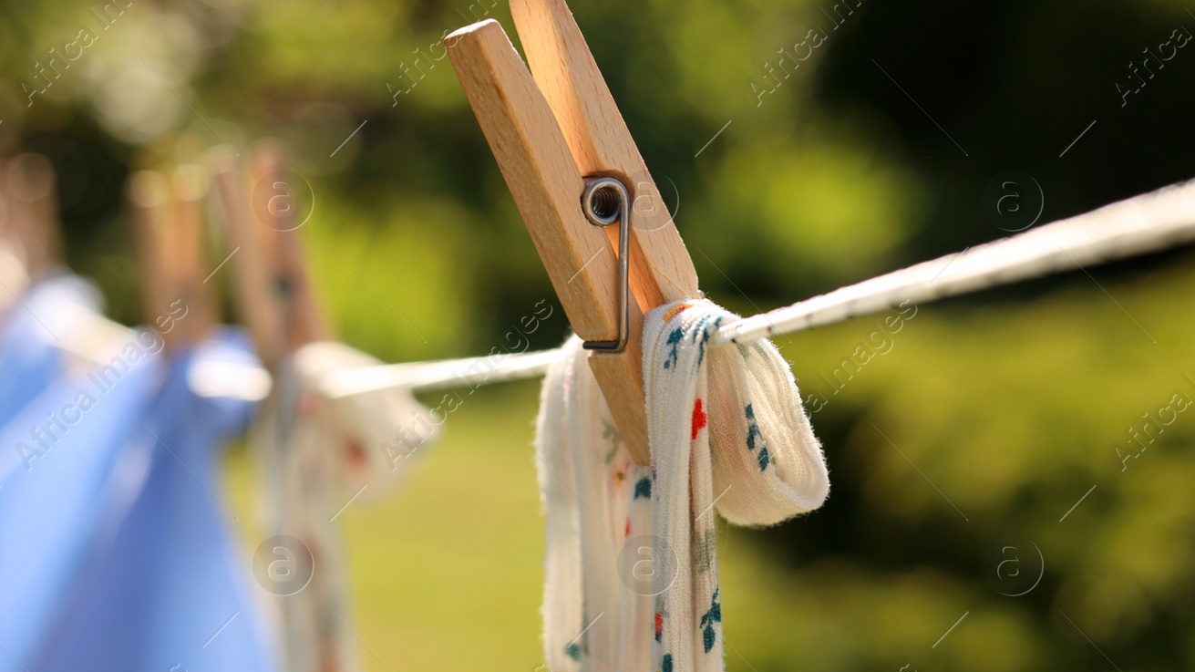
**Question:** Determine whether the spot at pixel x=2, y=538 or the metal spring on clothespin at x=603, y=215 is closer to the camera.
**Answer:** The closer one is the metal spring on clothespin at x=603, y=215.

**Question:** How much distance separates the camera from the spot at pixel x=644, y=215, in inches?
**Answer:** Close to 10.2 inches.

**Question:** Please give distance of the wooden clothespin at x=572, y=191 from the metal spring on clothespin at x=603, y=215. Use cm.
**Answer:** About 0.8 centimetres, straight-line.

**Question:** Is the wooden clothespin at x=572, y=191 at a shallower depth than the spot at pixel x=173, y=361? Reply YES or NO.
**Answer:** YES

